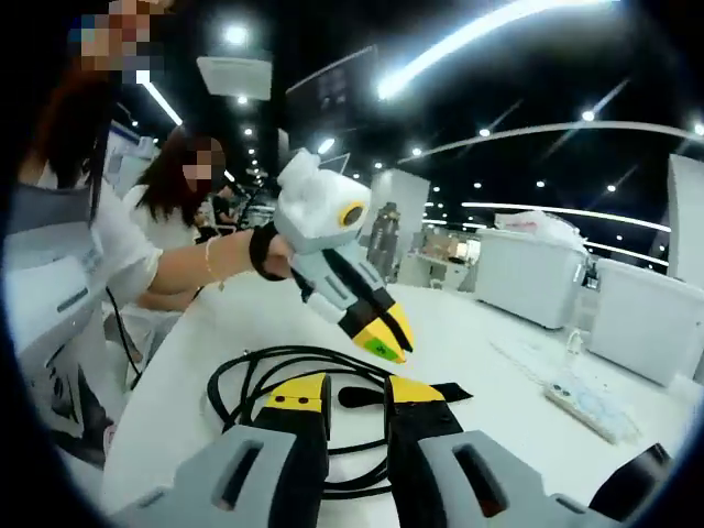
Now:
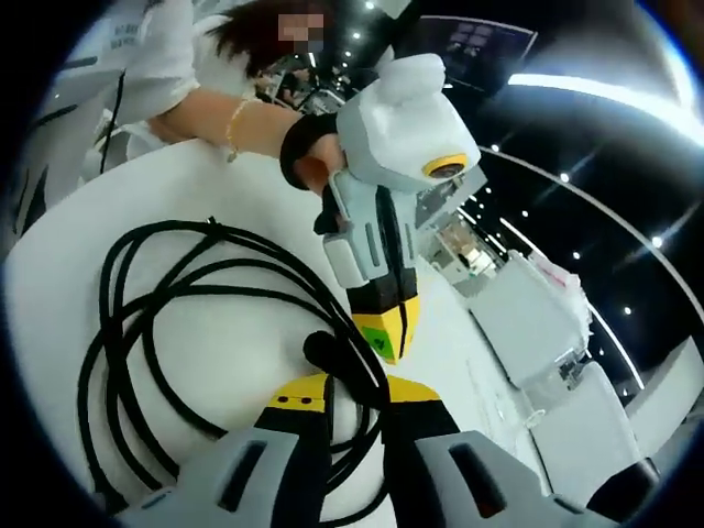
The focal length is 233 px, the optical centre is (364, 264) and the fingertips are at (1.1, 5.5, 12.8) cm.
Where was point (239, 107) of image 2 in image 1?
[206, 249]
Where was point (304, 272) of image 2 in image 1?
[319, 351]
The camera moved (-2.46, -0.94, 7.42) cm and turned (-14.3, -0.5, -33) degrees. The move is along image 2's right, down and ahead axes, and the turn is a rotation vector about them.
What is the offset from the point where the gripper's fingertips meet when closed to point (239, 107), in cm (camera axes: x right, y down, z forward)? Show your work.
Same point in image 1: (206, 249)
Lens distortion: too large to triangulate
Depth by eye ~ 17.0 cm
Right of the camera ~ -12.7 cm
Down from the camera ~ -16.0 cm
From the fingertips = (right, down, depth) - fingertips = (-12.7, -16.0, 17.0) - (1.1, 5.5, 12.8) = (-13.8, -21.5, 4.2) cm
Between the fingers? no
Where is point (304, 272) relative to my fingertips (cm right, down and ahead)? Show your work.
Same point in image 1: (319, 351)
Lens distortion: too large to triangulate
Depth by eye ~ 16.8 cm
Right of the camera ~ -4.5 cm
Down from the camera ~ 0.6 cm
From the fingertips = (right, down, depth) - fingertips = (-4.5, 0.6, 16.8) - (1.1, 5.5, 12.8) = (-5.6, -4.9, 4.0) cm
Between the fingers? no
